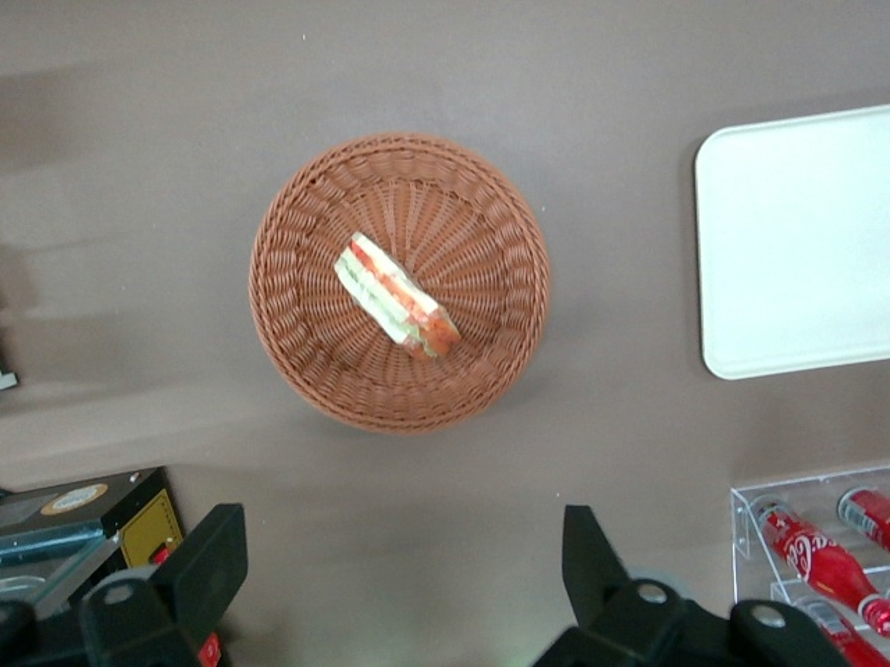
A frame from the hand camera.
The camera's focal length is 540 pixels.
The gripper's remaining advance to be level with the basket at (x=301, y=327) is 412 mm.
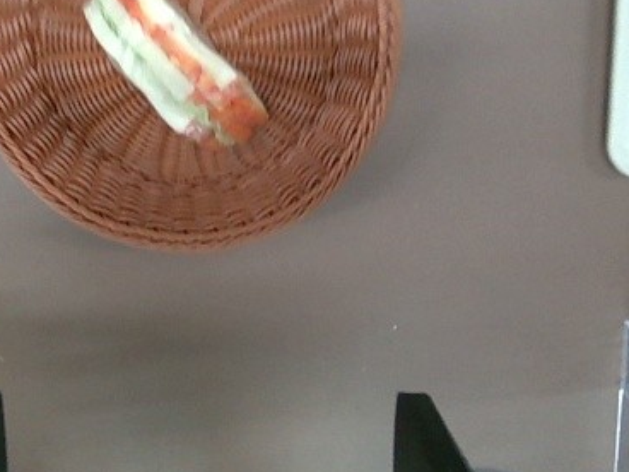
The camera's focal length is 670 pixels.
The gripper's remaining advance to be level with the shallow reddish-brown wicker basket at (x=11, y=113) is 314 mm.
